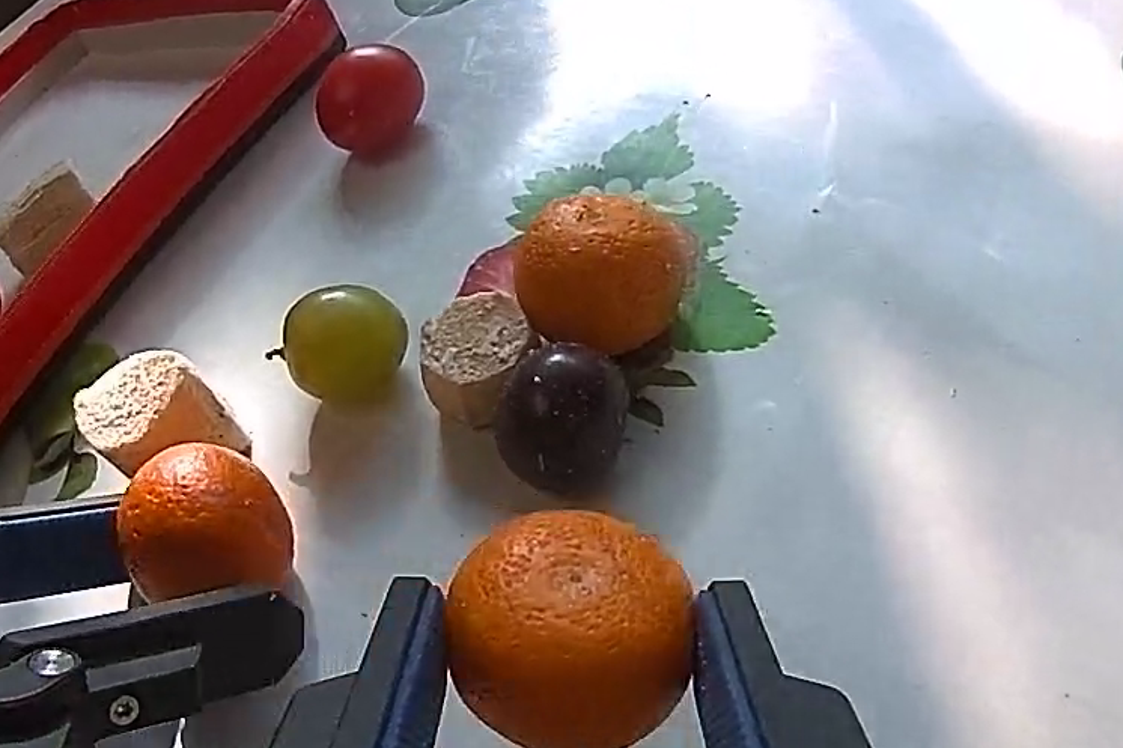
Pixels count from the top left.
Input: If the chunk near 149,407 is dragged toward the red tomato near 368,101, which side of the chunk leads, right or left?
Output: right
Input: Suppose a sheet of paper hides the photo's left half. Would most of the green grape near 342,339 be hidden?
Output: yes
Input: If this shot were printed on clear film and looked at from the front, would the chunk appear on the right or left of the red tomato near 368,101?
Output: left
